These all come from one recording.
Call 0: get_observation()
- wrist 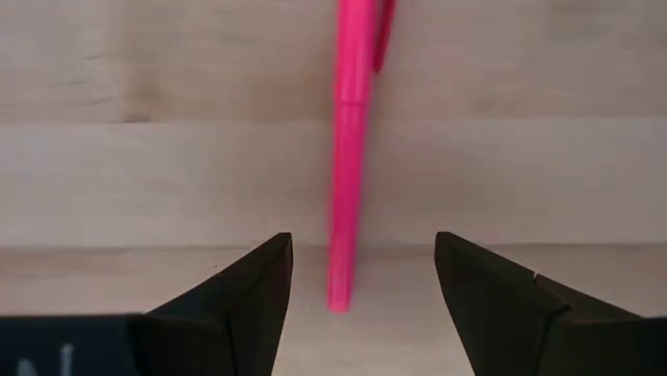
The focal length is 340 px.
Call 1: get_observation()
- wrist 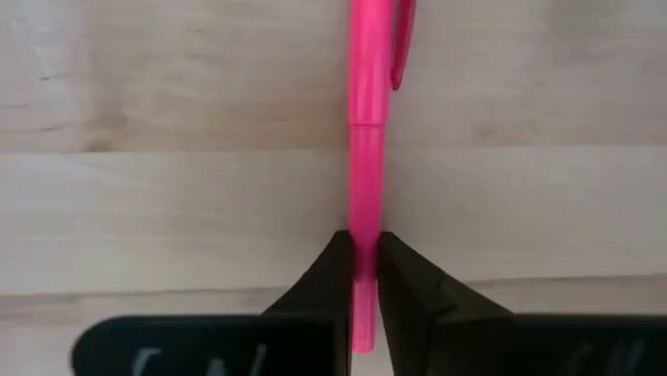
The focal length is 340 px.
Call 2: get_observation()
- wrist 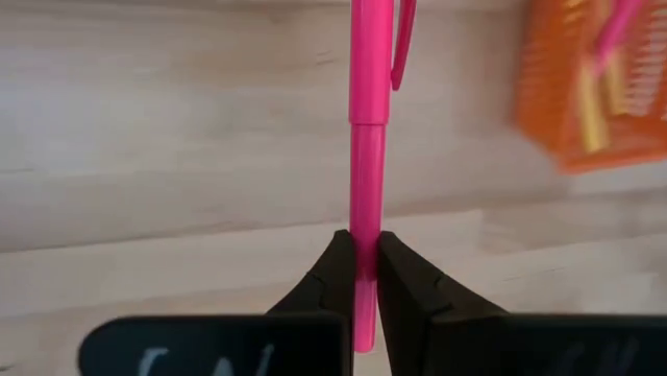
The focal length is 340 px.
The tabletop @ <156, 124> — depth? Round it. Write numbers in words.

Twenty centimetres

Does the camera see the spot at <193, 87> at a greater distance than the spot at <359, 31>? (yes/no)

Yes

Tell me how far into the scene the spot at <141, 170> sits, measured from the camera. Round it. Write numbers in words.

Twenty-one centimetres

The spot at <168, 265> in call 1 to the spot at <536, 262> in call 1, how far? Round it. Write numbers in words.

Thirteen centimetres

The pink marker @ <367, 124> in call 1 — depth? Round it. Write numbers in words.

Ten centimetres

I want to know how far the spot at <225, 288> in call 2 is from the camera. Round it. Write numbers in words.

Twenty-five centimetres

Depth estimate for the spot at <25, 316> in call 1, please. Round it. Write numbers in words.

Eleven centimetres

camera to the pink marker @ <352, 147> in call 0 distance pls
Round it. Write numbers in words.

Eleven centimetres

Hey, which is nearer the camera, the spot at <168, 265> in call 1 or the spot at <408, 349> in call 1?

The spot at <408, 349> in call 1

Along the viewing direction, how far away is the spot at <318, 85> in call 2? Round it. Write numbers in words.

Twenty-one centimetres

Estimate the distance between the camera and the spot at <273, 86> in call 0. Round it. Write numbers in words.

Eleven centimetres

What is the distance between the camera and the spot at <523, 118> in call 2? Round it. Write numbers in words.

Twenty-two centimetres

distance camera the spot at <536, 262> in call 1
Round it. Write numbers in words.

Twelve centimetres

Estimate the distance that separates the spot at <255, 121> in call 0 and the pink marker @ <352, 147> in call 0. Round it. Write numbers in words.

Four centimetres

